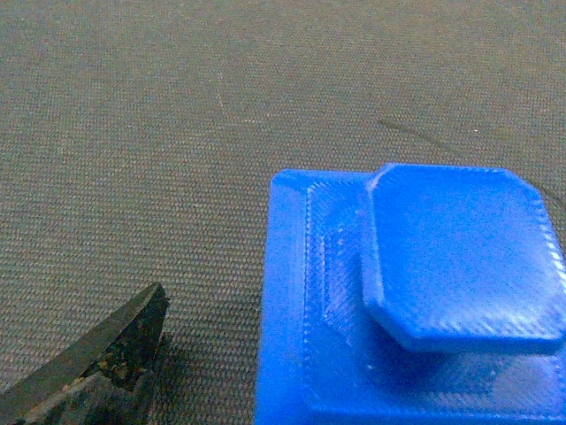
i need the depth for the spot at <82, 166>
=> 0.151 metres
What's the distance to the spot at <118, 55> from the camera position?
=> 0.190 metres
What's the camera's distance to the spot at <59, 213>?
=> 0.139 metres
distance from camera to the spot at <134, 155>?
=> 0.155 metres
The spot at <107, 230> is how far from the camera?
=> 0.135 metres
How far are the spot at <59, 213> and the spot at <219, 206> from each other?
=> 0.062 metres
